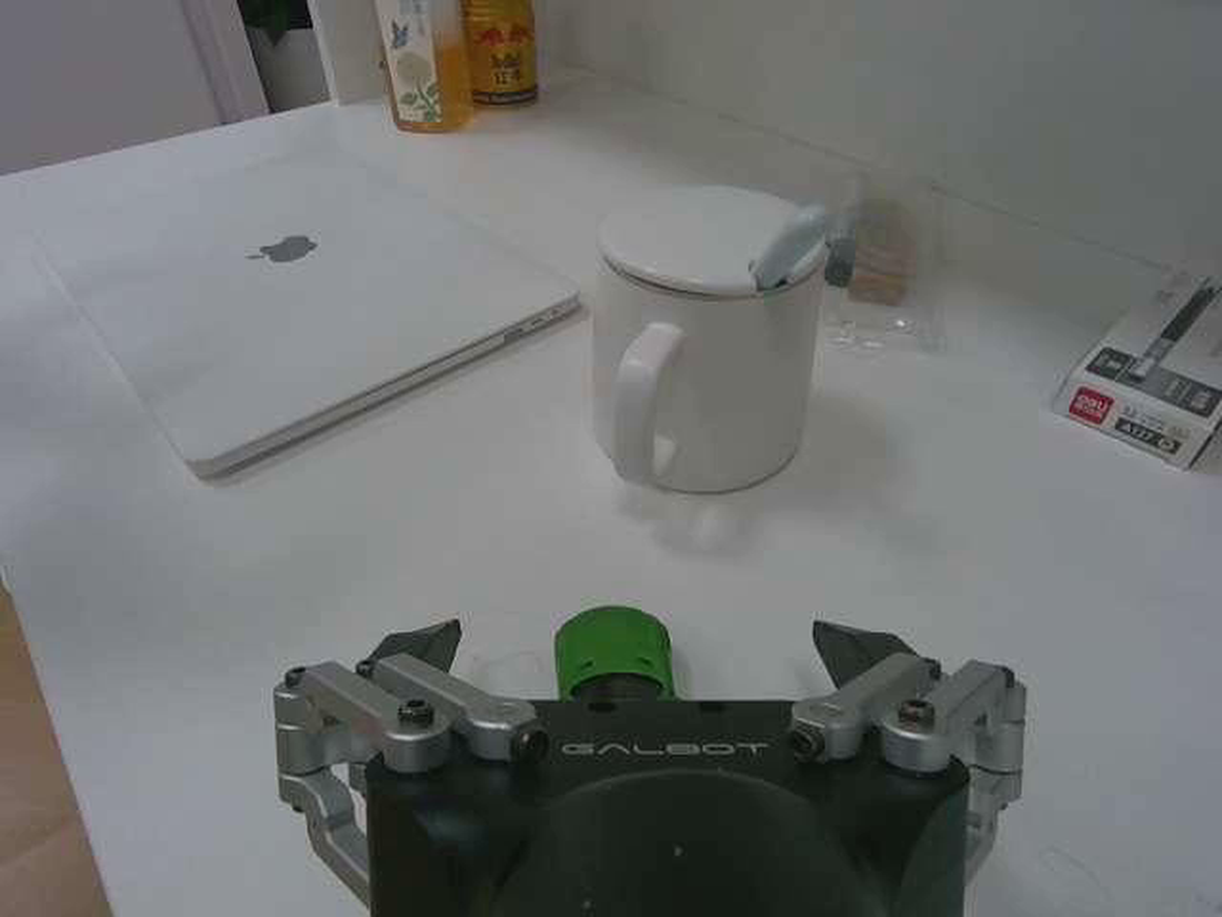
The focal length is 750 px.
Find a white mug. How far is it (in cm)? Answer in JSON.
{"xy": [701, 354], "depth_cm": 26.2}
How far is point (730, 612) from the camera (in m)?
0.265
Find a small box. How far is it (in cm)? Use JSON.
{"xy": [1148, 383], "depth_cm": 32.4}
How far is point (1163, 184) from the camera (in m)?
0.423
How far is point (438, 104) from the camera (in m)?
0.601
